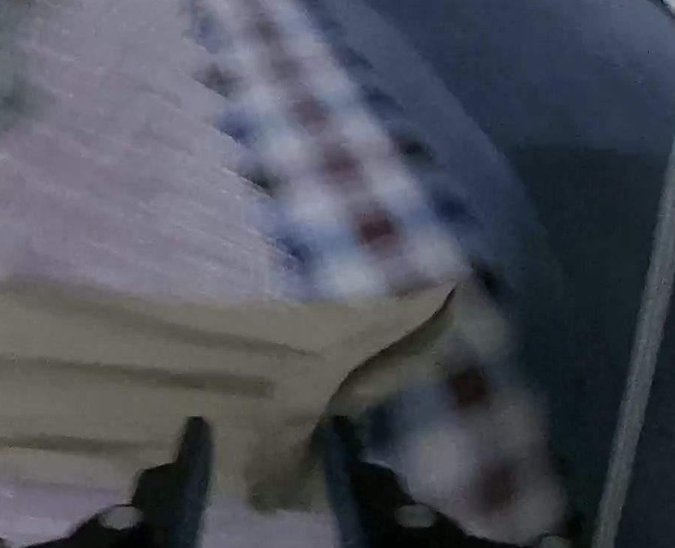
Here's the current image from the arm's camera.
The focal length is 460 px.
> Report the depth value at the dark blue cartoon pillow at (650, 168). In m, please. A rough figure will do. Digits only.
0.16
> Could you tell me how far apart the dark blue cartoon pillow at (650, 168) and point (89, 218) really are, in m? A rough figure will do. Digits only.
0.26
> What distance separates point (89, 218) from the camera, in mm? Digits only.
202
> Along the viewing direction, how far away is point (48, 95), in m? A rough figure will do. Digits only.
0.23
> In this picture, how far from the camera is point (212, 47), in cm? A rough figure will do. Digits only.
28
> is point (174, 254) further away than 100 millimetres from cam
yes
